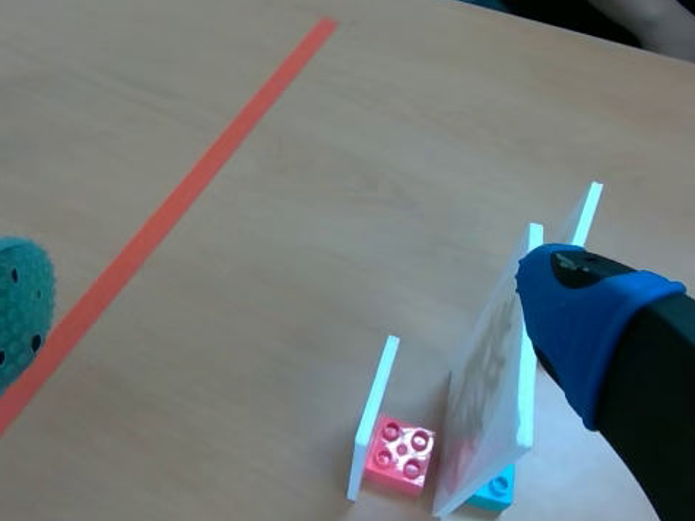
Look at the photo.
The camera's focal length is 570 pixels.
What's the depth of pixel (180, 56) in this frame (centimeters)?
53.5
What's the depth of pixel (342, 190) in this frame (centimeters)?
44.5
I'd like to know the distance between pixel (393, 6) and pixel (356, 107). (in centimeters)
16.9
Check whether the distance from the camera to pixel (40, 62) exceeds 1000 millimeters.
No.
